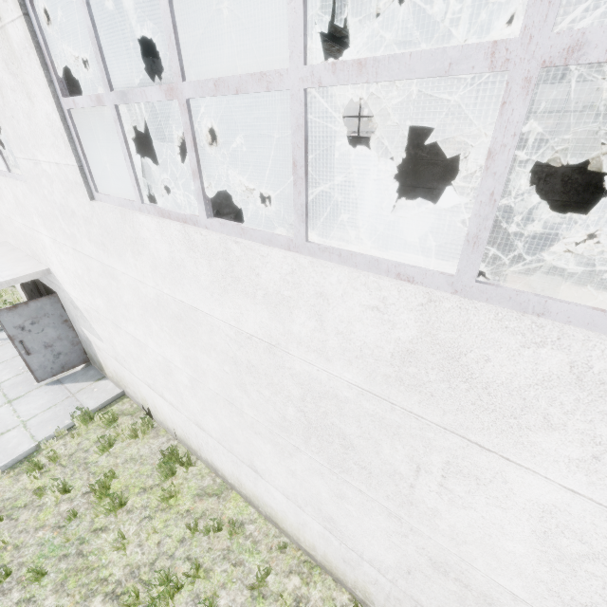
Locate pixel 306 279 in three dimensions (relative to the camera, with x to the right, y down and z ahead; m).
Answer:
(0.02, -0.18, 2.23)

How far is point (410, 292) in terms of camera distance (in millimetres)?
1781

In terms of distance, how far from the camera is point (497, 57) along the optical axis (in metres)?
1.20

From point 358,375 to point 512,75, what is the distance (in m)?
1.88

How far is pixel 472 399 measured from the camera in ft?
6.02

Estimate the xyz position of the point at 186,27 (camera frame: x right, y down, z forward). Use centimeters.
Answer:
(-416, -981, 1077)

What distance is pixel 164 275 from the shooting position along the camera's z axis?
140 inches

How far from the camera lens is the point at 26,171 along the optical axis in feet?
16.2

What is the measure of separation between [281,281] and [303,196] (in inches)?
26.8

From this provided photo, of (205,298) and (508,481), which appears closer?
(508,481)

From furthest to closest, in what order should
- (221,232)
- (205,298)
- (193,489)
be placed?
(193,489), (205,298), (221,232)

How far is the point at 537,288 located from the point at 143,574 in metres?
14.2

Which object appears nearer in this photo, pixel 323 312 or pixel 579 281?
pixel 323 312

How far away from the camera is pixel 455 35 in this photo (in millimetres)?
5133

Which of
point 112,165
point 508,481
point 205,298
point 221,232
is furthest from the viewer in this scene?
point 112,165

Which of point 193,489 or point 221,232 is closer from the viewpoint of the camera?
point 221,232

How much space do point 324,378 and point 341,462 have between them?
102 cm

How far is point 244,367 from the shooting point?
3.36m

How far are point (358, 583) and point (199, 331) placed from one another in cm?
388

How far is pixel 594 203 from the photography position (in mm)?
12797

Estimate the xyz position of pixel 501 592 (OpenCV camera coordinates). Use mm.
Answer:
(1568, 2290, 2406)

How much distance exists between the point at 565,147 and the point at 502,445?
53.2ft

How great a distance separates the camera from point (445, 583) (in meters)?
2.81
